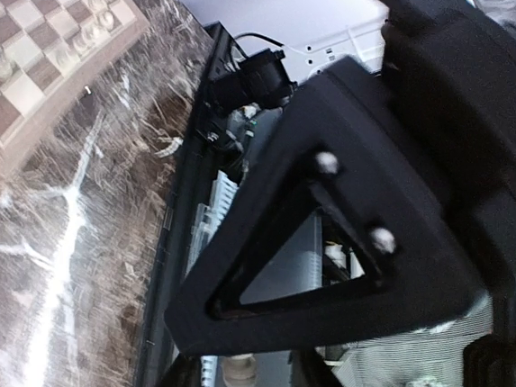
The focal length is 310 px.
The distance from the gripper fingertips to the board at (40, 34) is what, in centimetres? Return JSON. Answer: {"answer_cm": 30.4}
